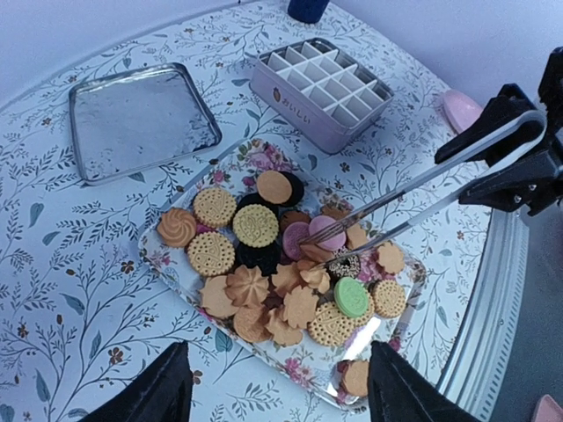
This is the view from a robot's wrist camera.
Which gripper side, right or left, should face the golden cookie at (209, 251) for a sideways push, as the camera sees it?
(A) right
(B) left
B
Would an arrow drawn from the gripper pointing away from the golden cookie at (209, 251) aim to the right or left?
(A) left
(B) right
B
